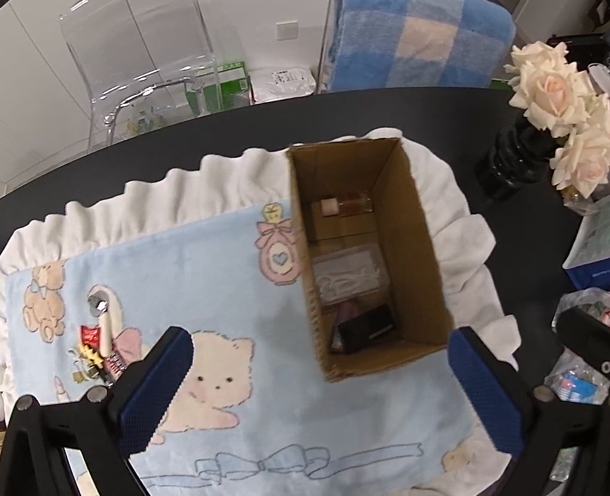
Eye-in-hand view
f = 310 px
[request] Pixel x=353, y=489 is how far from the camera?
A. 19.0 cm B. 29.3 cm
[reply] B
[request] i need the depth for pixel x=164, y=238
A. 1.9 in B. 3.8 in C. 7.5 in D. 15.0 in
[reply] D
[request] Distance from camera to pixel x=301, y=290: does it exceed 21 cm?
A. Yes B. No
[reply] A
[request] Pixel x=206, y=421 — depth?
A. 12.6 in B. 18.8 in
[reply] A
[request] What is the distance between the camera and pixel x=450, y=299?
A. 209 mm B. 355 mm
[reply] B
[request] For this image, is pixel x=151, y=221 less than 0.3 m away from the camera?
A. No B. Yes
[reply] A
